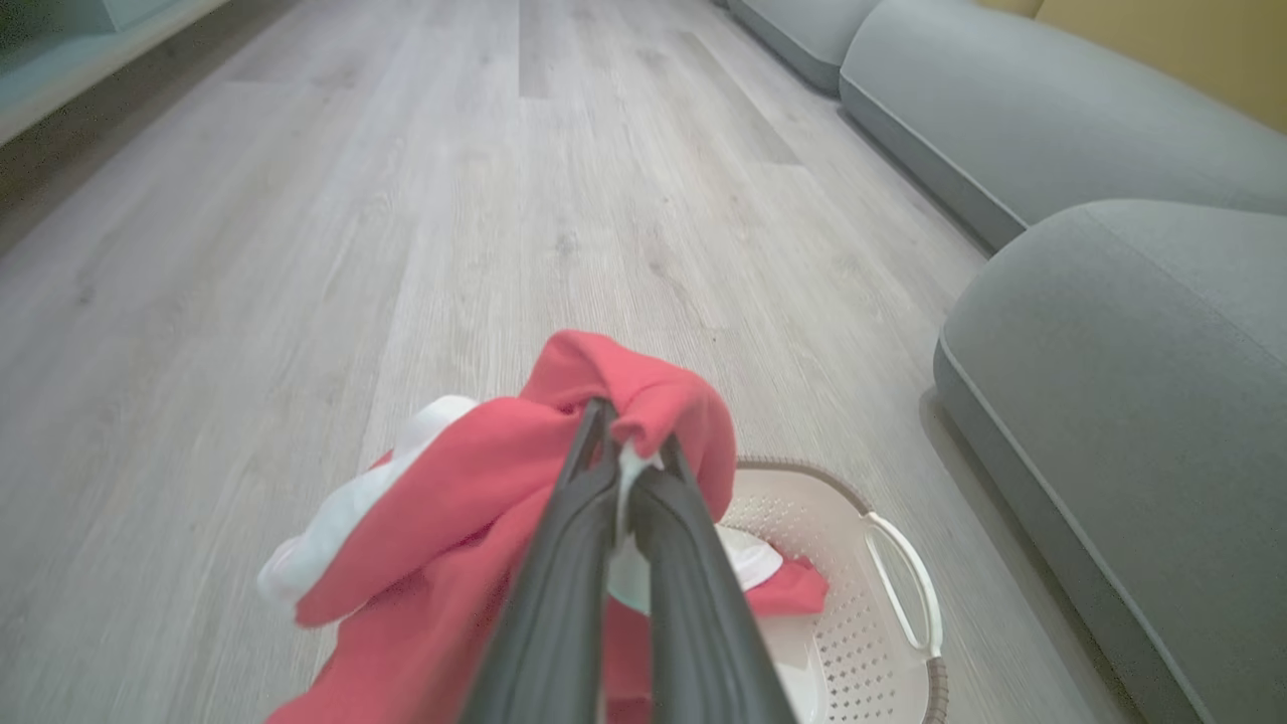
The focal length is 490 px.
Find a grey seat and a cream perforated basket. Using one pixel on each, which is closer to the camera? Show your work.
Grey seat: pixel (1110, 363), depth ≈ 45.8 cm
Cream perforated basket: pixel (860, 665), depth ≈ 41.5 cm
Compare the depths: 41.5 < 45.8
Answer: cream perforated basket
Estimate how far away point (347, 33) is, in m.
1.585
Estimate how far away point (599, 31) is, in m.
1.990
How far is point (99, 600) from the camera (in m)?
0.436
